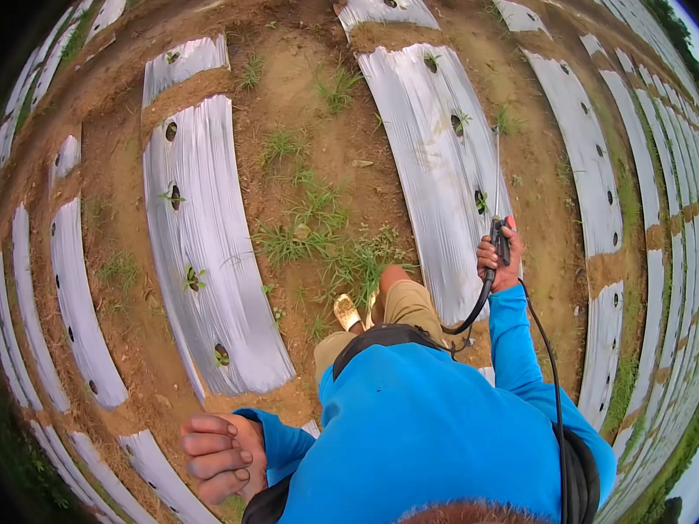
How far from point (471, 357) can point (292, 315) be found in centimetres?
98.9

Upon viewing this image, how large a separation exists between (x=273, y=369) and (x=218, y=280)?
19.51 inches

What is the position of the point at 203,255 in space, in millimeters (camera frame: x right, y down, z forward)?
(-681, -34, 1114)

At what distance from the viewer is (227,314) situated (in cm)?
113.8

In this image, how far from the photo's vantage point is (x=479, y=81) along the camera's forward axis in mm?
1340

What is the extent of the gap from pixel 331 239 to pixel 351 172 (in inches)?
14.42

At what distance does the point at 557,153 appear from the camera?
139.2 cm

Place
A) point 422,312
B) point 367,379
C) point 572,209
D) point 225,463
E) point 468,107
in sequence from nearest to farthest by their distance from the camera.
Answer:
1. point 225,463
2. point 367,379
3. point 422,312
4. point 468,107
5. point 572,209

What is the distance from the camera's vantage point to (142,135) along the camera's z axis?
3.748 feet

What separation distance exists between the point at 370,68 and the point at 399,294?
4.070 ft

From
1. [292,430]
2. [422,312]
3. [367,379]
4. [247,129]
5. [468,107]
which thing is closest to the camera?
[292,430]

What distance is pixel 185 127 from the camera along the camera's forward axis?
1.10m

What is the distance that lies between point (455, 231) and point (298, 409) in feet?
3.96

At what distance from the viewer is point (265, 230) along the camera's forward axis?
1.29m

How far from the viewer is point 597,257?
1.39m

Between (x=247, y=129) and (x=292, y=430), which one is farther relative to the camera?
(x=247, y=129)

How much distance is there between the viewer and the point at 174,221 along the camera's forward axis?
110.1cm

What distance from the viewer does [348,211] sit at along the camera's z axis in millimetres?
1338

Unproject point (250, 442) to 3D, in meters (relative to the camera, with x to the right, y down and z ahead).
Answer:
(-0.106, 0.185, 0.218)

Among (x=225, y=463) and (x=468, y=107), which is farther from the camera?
(x=468, y=107)

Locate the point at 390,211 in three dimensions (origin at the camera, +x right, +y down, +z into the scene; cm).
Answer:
(20.4, -25.6, 133.5)

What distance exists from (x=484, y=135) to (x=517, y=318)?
1.18m

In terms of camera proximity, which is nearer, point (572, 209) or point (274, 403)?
point (274, 403)
